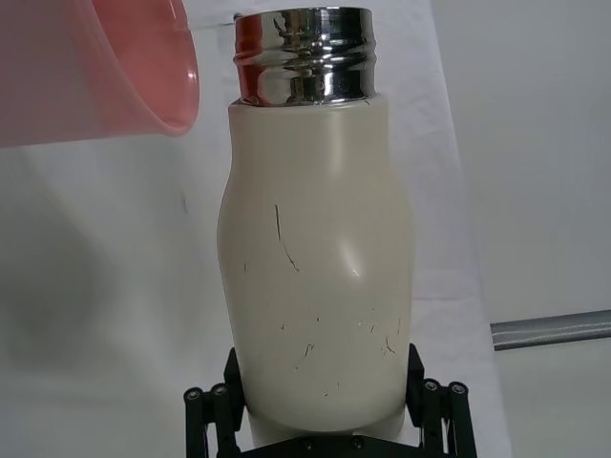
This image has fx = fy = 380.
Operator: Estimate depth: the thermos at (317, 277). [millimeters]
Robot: Estimated at 120 mm.
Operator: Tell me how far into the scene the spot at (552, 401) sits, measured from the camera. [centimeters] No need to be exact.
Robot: The camera is 63 cm from the spot at (552, 401).
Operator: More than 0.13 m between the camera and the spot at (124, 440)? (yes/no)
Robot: yes
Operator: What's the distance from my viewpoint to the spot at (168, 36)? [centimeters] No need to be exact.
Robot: Estimated at 13 cm.
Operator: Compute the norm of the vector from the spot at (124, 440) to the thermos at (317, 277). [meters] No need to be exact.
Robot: 0.15 m or so.
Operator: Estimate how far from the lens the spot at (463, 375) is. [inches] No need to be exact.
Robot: That's 19 in.
